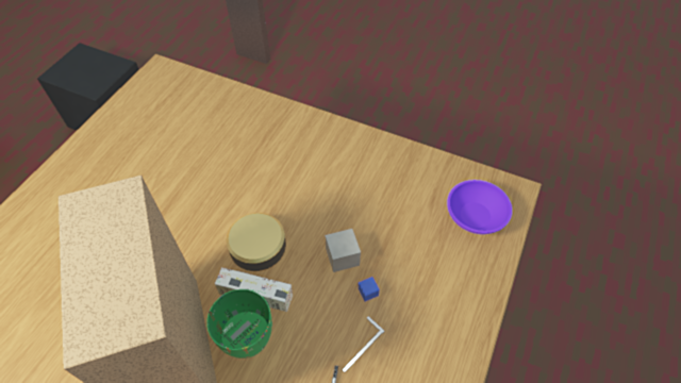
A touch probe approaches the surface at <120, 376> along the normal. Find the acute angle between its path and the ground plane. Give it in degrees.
0
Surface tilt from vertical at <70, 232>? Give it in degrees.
90
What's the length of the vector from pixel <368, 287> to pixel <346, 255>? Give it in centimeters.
5
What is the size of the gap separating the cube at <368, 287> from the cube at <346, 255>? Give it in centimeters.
3
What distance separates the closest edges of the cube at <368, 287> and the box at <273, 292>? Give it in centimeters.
9
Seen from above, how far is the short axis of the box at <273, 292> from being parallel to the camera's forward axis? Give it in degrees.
15
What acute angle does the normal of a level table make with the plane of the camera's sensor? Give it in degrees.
54
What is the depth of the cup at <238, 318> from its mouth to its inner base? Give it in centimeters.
6
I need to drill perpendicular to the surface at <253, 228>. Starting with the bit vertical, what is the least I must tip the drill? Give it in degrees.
0
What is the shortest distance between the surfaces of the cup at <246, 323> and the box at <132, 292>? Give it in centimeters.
1
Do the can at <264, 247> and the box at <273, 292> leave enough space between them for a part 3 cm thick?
no
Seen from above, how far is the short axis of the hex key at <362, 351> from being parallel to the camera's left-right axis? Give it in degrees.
44
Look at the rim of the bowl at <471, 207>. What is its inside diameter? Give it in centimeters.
9
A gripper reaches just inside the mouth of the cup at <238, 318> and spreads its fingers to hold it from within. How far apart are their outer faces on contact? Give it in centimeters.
8
